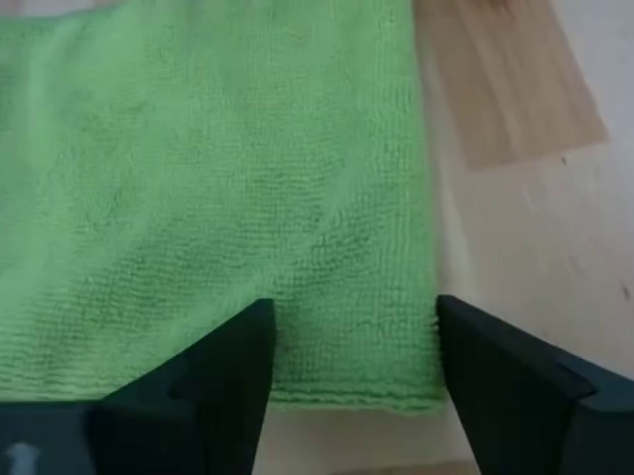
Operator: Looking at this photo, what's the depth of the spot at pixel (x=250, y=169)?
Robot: 5.3 inches
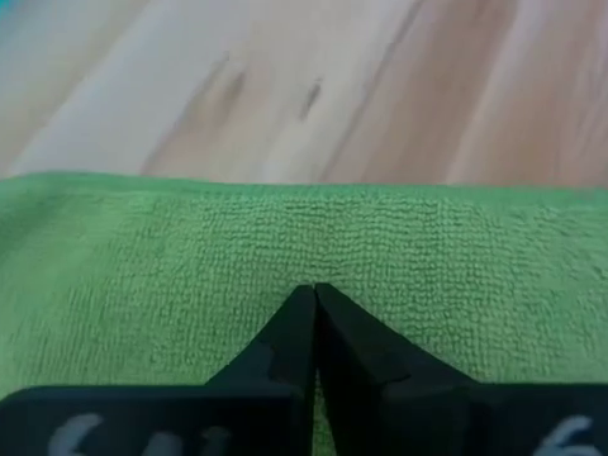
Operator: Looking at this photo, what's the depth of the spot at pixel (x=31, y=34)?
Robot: 5.6 inches
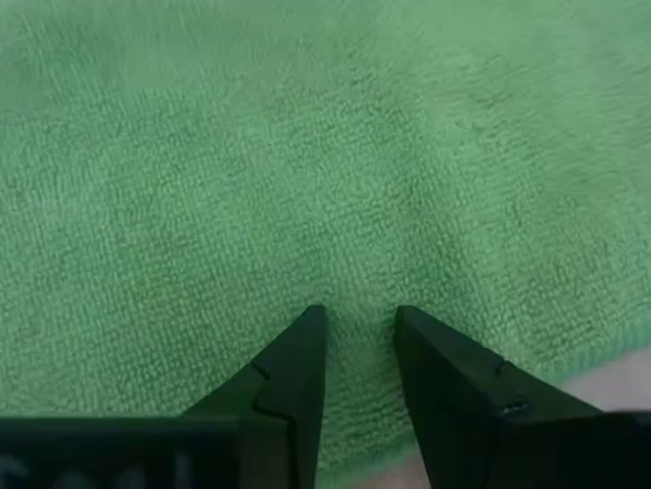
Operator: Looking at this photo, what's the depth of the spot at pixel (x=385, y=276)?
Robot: 4.2 inches
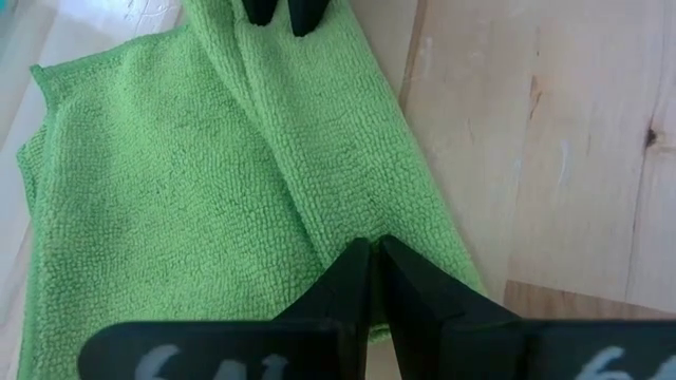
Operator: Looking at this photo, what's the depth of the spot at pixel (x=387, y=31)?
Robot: 5.2 inches
